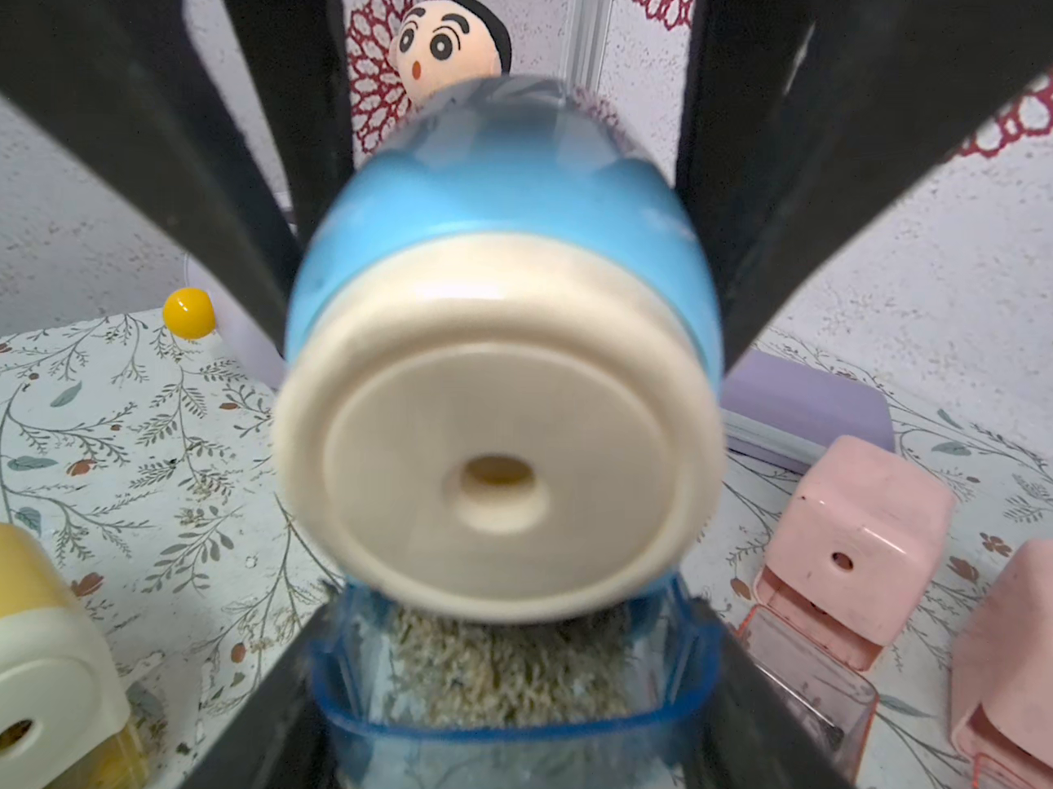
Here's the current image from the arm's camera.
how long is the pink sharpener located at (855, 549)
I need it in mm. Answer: 92 mm end to end.
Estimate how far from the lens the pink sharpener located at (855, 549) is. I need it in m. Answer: It's about 0.221 m away.
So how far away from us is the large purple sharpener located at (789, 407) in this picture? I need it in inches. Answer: About 14.0 in.
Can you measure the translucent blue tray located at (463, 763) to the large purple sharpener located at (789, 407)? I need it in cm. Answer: Just about 34.3 cm.
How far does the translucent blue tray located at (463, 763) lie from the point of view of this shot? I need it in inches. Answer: Depth: 2.7 in.
